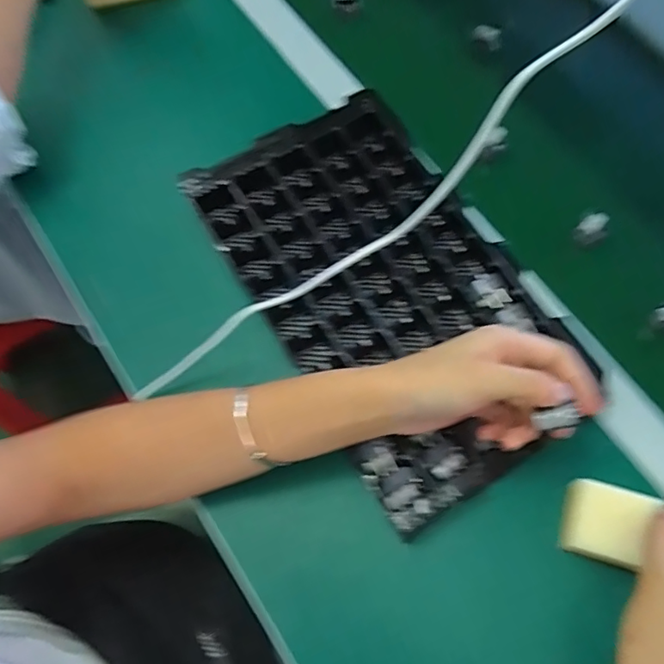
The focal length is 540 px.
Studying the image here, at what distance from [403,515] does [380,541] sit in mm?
39

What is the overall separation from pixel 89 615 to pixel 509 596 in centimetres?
34.0

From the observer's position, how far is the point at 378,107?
0.53 metres

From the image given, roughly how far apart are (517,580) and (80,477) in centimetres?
30.8

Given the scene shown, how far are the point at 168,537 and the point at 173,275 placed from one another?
1.115ft

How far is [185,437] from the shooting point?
0.36m

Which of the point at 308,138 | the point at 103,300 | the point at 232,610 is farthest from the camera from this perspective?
the point at 103,300

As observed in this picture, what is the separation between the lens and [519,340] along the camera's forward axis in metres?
0.34

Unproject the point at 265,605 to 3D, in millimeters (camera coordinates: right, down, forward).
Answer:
(-48, 199, 373)

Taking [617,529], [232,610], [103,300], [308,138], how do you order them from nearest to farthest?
[617,529]
[232,610]
[308,138]
[103,300]

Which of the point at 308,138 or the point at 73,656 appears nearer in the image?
the point at 73,656

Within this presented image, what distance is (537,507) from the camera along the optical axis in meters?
0.38

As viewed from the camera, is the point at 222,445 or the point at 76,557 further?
the point at 76,557

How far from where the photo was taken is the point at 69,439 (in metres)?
0.36

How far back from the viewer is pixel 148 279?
70.0 centimetres

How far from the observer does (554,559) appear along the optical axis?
0.35m

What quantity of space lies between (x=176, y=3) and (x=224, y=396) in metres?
0.49

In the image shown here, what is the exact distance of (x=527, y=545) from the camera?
14.38 inches

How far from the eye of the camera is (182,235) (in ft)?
2.27

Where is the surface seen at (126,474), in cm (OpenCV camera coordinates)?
(-13.5, 9.7, 36.7)

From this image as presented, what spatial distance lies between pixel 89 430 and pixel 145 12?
1.588ft

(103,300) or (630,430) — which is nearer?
(630,430)

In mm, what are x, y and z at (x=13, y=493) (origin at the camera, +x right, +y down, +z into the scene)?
(-193, 101, 344)
